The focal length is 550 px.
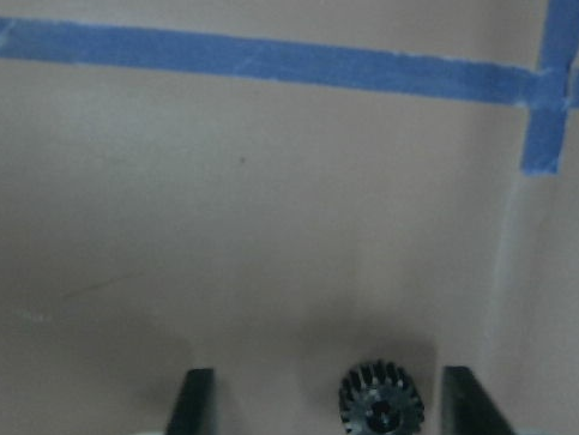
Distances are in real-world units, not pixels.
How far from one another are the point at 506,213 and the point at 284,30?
0.244 ft

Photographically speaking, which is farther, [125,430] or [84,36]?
[125,430]

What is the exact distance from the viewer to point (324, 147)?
141 millimetres

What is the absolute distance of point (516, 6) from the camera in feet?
0.440

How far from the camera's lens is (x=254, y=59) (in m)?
0.136

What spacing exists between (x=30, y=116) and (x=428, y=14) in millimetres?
103

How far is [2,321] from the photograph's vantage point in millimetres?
151

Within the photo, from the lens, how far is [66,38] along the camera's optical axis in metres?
0.134

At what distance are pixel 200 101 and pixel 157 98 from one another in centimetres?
1.1

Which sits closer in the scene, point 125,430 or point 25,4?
point 25,4

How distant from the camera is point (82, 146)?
140mm

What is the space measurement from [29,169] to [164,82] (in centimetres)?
4.2

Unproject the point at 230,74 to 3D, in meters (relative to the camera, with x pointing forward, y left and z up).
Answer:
(0.137, 0.015, 0.036)

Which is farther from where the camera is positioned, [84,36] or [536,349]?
[536,349]

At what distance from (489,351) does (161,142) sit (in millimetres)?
105

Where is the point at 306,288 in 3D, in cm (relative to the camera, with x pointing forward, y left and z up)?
(15.0, -0.4, -1.9)

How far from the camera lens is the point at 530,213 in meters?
0.146

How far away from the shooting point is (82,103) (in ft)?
0.453

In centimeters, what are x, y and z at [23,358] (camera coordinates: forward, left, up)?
(15.3, 7.3, -3.9)

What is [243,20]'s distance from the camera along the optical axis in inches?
5.28

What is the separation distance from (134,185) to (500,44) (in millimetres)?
99
